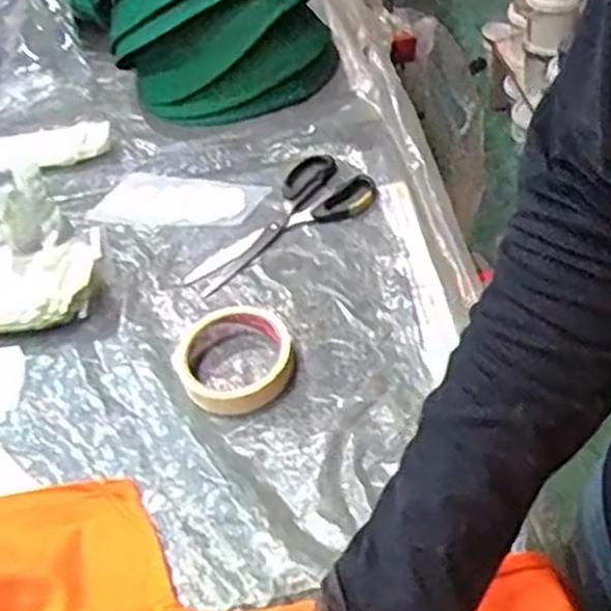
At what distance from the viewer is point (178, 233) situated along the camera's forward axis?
788 mm

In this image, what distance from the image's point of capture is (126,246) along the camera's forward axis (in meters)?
0.78

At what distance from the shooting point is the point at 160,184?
84.3 cm

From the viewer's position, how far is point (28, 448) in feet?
2.09

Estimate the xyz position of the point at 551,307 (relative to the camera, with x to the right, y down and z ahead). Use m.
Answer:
(0.123, 0.001, 0.386)

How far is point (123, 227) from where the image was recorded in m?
0.80

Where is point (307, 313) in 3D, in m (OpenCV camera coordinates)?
(0.002, 0.007, 0.689)

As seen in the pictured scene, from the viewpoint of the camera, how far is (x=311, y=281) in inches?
28.12

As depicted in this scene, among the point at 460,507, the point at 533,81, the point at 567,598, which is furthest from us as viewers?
the point at 533,81

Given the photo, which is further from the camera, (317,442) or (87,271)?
(87,271)

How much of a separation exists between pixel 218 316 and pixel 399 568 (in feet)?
1.09

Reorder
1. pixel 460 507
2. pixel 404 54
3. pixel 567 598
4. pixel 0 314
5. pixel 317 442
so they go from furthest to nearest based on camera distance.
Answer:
pixel 404 54 > pixel 0 314 > pixel 317 442 > pixel 567 598 > pixel 460 507

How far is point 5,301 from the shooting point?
71.5 cm

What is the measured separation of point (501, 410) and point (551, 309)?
5.7 centimetres

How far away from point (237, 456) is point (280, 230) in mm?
247

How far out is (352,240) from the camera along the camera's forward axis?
29.13 inches

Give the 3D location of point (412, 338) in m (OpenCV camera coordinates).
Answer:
(0.089, 0.027, 0.651)

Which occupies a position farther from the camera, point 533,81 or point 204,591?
point 533,81

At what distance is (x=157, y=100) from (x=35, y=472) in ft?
1.59

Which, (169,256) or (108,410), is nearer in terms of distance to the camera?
(108,410)

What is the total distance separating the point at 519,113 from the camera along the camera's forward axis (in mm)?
2004

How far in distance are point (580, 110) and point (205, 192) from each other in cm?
51.1

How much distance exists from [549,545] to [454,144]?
0.75m
